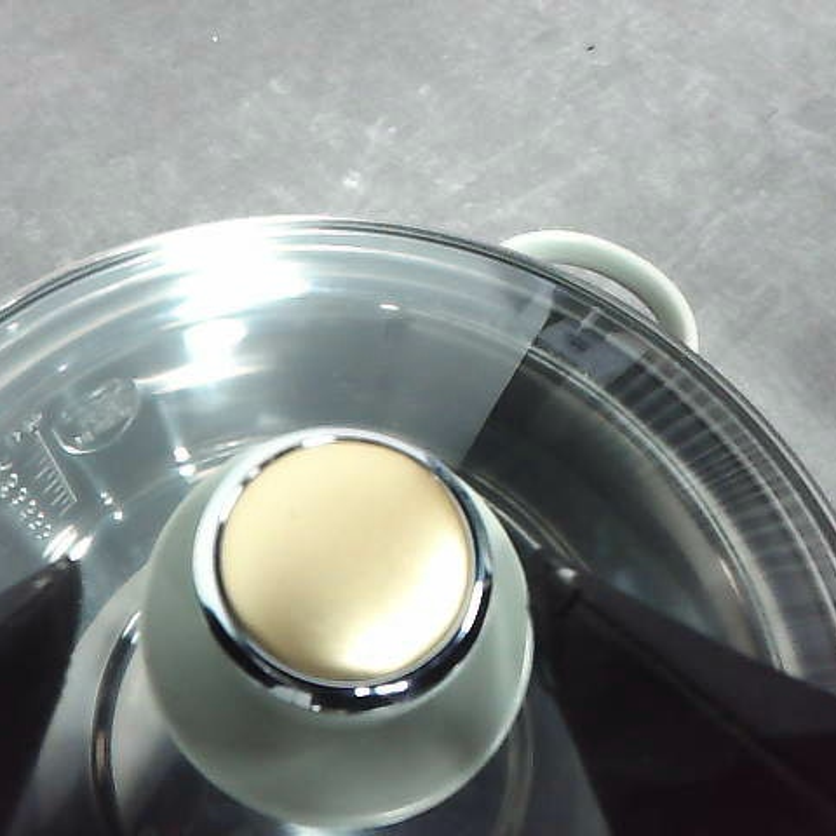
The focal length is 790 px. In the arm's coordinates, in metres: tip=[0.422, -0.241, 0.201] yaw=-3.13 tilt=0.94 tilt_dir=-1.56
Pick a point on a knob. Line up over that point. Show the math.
Knob: at (343, 608)
Going straight down, the gripper lands at: (303, 578)
Error right in the picture: about 0.006 m
Error up in the picture: about -0.008 m
Picture right, in the arm's axes = (cos(yaw), sin(yaw)) = (cos(-3.13), sin(-3.13)) = (-1.000, -0.012)
Picture up, in the arm's axes = (-sin(yaw), cos(yaw)) = (0.012, -1.000)
Move = error right * picture right + error up * picture up = 0.006 * (-1.000, -0.012) + (-0.008) * (0.012, -1.000) = (-0.006, 0.008) m
Target = tip + move = (0.422, -0.241) + (-0.006, 0.008) = (0.416, -0.233) m
Distance to move = sqrt((-0.006)^2 + 0.008^2) = 0.010 m
Lined up already (within 0.02 m)? 0.010 < 0.02, so yes
